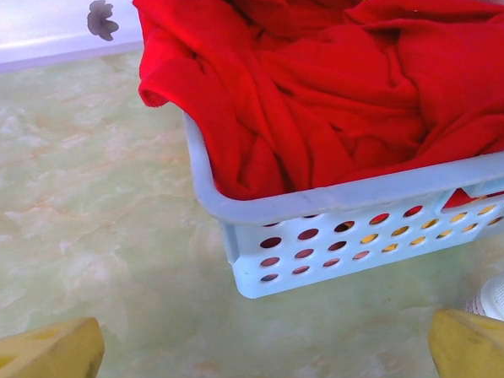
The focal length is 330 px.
- What is the fingertip distance to the perforated basket seen at (323,243)? Report lengths in millimetres. A rough figure will do. Reply in plain English.
- Straight-line range from the fingertips to the perforated basket seen at (323,243): 52 millimetres.
